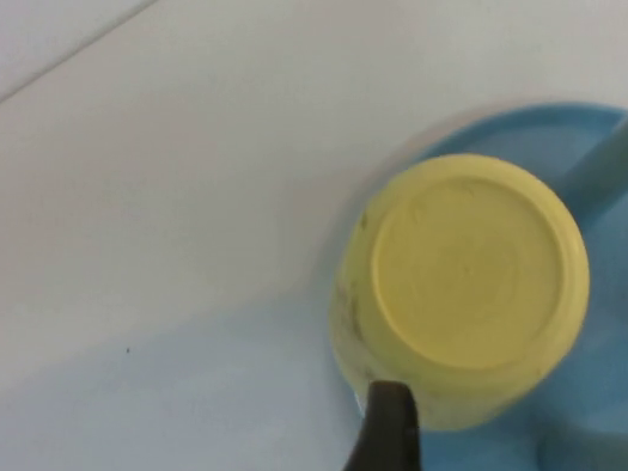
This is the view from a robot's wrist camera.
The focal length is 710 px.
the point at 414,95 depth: 0.332 meters
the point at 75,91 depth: 0.347 meters
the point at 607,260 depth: 0.307 meters
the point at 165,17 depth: 0.351 meters
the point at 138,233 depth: 0.332 meters
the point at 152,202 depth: 0.334 meters
